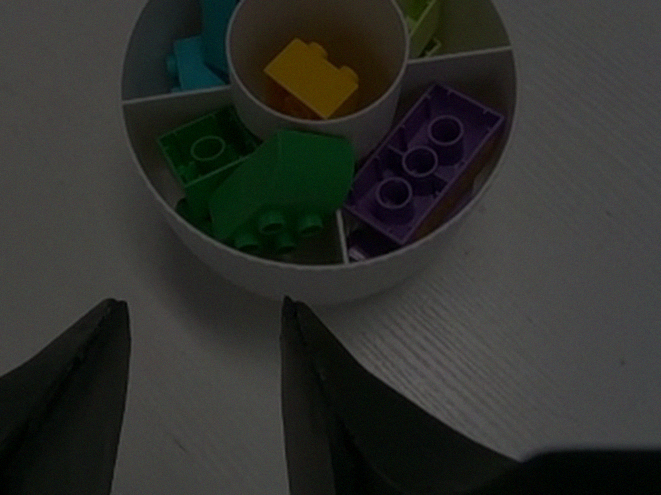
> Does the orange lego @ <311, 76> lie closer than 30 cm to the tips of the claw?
Yes
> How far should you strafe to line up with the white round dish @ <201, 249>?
Left 0.7 cm
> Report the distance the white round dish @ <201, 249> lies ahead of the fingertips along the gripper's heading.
~9.2 cm
